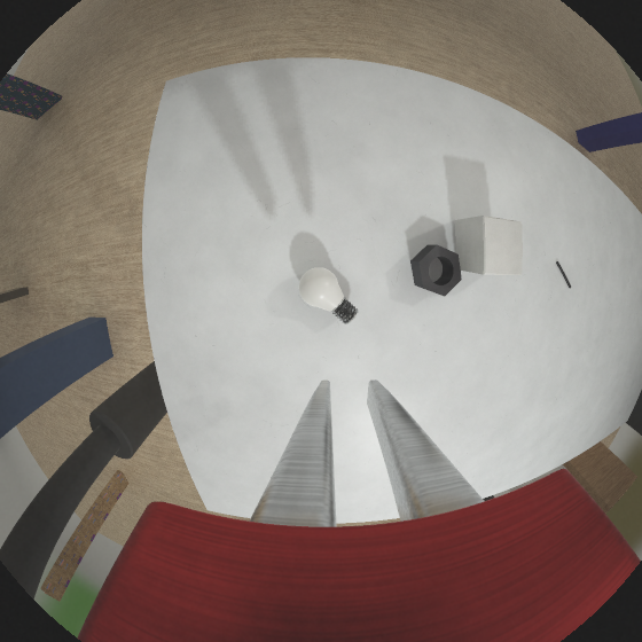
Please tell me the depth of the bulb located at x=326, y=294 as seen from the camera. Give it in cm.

18.2

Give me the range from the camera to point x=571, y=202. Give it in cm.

17.9

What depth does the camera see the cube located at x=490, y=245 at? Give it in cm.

15.6

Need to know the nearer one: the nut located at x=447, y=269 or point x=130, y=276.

nut located at x=447, y=269

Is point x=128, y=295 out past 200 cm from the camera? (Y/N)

N

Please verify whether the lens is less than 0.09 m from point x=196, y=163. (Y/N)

N

